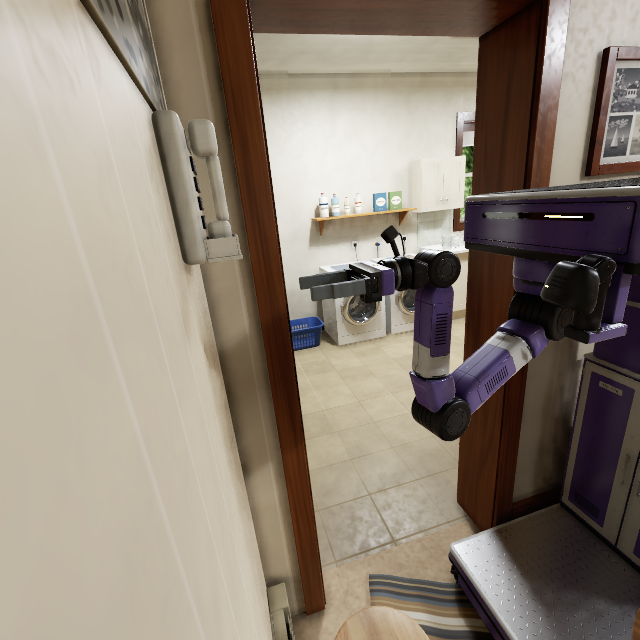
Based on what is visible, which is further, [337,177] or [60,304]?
[337,177]

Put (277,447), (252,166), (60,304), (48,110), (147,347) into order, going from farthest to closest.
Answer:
(277,447) > (252,166) > (147,347) > (48,110) > (60,304)

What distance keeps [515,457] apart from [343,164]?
351.3cm

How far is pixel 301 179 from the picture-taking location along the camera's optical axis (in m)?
3.921

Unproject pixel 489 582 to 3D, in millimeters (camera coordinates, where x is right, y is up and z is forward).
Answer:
(644, -997, 1312)

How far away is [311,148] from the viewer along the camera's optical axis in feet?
12.645

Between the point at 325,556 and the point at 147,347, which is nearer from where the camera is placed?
the point at 147,347

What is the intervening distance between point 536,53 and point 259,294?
3.525 ft

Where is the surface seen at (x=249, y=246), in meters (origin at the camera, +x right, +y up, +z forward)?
(-0.191, 0.199, 0.934)

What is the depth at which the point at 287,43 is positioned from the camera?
2.906 meters

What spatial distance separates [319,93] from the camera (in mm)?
3714

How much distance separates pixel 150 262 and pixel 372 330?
3.792 metres

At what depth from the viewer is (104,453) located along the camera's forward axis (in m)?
0.165

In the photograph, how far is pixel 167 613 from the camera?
0.691 ft

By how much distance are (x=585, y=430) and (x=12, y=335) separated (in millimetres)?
1788

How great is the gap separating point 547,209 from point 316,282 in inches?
20.80

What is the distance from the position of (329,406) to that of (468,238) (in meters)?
2.115

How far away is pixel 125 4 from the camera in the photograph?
1.447 ft

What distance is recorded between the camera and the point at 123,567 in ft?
0.536

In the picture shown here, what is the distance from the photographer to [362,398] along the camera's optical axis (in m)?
2.927

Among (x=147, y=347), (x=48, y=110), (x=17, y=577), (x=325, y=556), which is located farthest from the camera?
(x=325, y=556)

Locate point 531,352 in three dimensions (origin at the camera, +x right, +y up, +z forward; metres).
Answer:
(0.509, -0.078, 0.832)

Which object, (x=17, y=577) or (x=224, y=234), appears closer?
(x=17, y=577)
